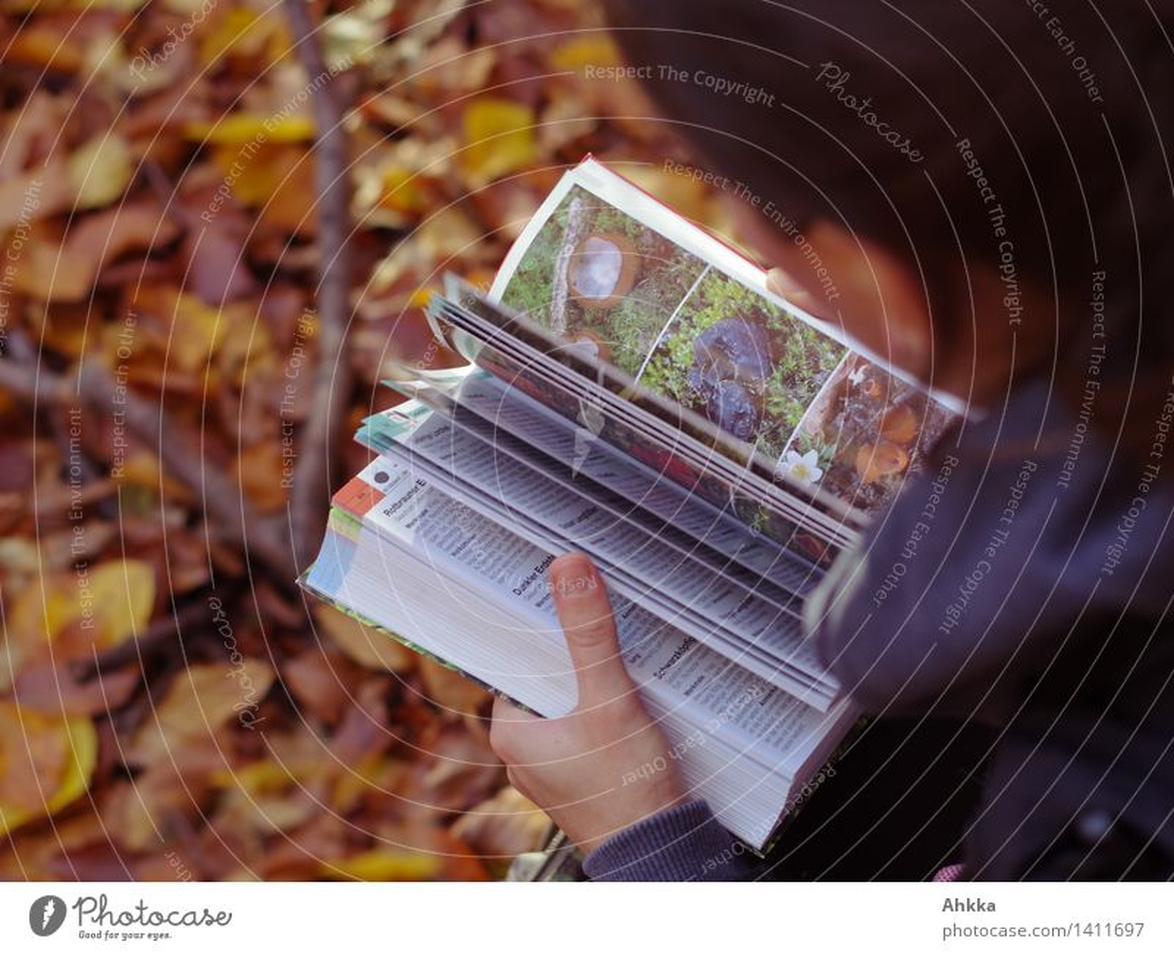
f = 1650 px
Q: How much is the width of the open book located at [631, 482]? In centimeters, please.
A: 21.0 cm.
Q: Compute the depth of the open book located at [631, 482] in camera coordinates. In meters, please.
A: 0.592 m.
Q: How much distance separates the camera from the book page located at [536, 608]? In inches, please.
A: 22.8 in.
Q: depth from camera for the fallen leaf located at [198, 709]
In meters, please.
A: 0.595 m.
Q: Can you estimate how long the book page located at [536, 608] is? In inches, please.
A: 7.1 in.
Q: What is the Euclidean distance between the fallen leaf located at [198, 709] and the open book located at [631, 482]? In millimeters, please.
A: 176 mm.
